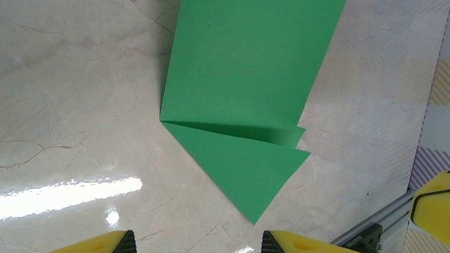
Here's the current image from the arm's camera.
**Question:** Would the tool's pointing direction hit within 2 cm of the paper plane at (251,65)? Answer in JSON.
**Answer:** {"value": false}

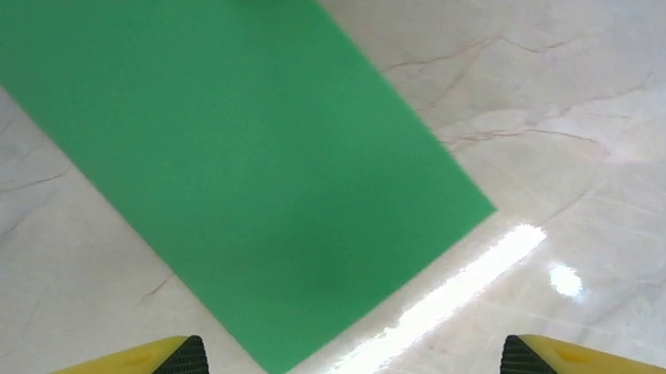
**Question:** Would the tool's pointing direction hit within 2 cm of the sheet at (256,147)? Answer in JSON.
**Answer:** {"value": false}

